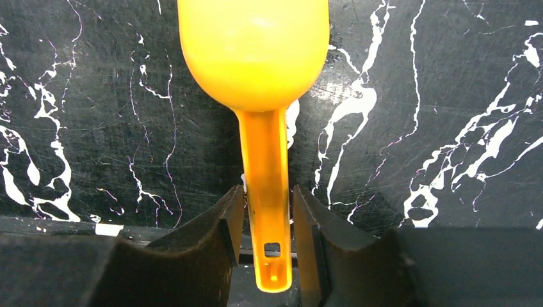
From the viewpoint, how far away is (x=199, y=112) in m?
0.15

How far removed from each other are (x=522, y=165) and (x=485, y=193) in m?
0.03

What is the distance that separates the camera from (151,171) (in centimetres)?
16.2

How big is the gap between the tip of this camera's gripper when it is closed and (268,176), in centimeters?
1.7

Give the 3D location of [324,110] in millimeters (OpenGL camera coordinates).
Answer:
(28, 24, -148)

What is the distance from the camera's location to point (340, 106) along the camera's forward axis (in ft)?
0.48

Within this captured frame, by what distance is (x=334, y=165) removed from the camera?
0.539 ft

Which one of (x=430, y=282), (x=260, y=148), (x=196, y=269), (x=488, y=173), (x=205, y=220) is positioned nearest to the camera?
(x=430, y=282)

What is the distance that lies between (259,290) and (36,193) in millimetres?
166

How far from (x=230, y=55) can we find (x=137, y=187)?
11.3cm

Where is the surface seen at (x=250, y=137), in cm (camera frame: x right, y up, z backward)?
(-1.0, 0.8, -12.5)

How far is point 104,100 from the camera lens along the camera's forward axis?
14.1 centimetres

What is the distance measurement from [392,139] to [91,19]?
0.530 ft

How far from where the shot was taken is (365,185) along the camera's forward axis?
0.17 m

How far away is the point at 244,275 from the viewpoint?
0.21 meters

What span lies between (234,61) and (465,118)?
0.13 metres

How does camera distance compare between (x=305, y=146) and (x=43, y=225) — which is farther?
(x=43, y=225)

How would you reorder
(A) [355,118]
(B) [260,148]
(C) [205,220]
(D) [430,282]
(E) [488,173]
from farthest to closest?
(E) [488,173] > (A) [355,118] > (B) [260,148] > (C) [205,220] > (D) [430,282]

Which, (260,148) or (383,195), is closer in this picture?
(260,148)

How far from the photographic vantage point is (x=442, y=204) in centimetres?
18.1

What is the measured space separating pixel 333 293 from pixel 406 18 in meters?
0.12

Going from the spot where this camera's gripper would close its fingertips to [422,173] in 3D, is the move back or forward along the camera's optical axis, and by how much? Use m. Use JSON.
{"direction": "forward", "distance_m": 0.020}

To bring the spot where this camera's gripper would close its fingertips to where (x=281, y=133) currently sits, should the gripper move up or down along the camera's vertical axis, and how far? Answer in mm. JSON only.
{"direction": "up", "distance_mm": 29}

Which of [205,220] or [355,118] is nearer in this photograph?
[205,220]

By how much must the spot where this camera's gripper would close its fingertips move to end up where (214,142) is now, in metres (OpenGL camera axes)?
(-0.030, 0.026, -0.005)

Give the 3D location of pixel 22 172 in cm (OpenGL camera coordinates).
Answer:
(-14.6, -0.9, -16.0)

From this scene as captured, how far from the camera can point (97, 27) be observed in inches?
4.93
